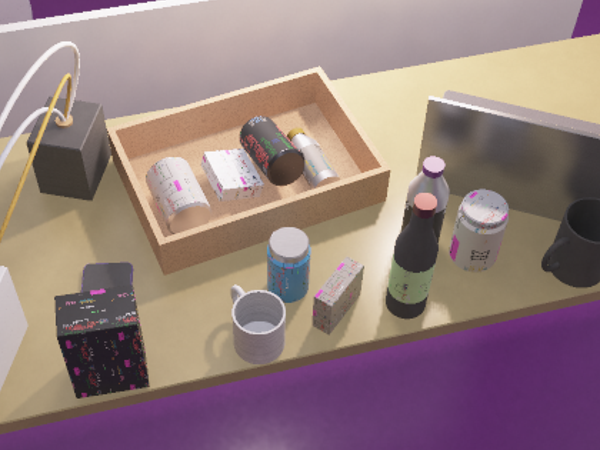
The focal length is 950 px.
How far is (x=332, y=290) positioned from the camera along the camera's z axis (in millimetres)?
1335

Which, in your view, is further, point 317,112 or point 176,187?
point 317,112

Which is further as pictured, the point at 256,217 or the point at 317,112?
the point at 317,112

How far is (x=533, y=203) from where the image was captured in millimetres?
1504

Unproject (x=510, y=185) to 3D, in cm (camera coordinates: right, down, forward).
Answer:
(32.7, -6.2, 148.3)

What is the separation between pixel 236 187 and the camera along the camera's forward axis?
1.493m

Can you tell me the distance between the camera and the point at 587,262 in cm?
139.2

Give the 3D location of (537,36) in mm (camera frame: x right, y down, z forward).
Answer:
(491, -389, 1976)

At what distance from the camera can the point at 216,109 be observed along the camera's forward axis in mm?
1584

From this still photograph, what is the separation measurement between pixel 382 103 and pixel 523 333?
106.4cm

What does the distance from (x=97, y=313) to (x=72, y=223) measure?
1.096 ft

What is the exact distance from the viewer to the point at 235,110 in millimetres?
1605

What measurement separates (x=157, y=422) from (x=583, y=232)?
124.9 cm

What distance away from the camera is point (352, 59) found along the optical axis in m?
1.881

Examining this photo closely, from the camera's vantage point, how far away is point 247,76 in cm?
184.0

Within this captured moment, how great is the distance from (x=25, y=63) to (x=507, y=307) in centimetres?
93.0
